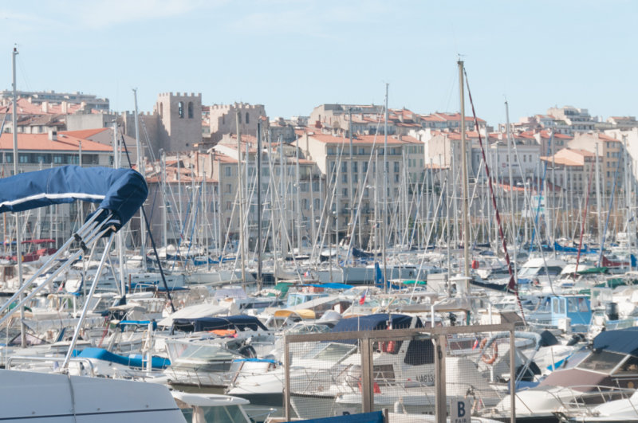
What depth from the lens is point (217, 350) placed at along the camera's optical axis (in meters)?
30.6

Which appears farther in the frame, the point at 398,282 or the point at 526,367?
the point at 398,282

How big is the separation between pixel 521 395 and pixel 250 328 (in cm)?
1655

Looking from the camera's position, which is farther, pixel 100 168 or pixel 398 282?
pixel 398 282

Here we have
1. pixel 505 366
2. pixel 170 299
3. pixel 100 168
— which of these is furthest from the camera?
pixel 170 299

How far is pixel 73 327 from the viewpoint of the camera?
4150cm

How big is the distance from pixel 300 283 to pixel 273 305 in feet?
30.8

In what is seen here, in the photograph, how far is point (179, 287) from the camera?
5947 centimetres

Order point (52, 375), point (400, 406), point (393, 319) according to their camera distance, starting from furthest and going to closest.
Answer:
point (393, 319), point (400, 406), point (52, 375)

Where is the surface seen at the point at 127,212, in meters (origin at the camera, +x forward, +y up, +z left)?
(15.55, -0.01, 1.48)

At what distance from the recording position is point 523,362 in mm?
30984

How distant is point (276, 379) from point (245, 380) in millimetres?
588

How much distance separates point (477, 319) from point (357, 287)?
1835 centimetres

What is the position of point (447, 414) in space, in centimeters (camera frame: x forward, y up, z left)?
(1936, -196, -124)

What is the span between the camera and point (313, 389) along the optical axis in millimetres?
22922

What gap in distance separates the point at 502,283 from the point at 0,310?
53049mm

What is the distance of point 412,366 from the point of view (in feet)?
73.7

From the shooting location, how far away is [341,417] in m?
15.5

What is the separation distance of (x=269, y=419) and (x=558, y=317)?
2749cm

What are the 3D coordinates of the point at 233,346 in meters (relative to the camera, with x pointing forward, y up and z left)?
(35.44, -2.39, 1.51)

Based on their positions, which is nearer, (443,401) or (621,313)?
(443,401)

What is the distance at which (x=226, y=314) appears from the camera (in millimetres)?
44312

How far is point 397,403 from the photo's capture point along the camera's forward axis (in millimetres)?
19984
